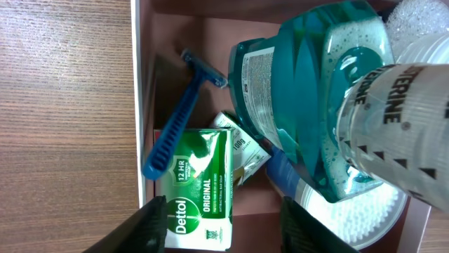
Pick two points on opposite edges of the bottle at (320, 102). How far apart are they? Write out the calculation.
Real size ≈ 7.0 cm
Endpoints: (293, 18), (352, 196)
Size in the image = √((352 - 293)² + (196 - 18)²) = 188 px
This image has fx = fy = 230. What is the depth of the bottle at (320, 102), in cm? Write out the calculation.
Depth = focal length · real size / size in the image = 230 · 7.0 / 188 = 8.6 cm
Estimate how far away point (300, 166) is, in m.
0.097
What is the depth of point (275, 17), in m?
0.181
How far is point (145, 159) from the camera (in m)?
0.117
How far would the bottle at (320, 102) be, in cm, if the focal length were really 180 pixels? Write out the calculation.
Depth = focal length · real size / size in the image = 180 · 7.0 / 188 = 6.7 cm
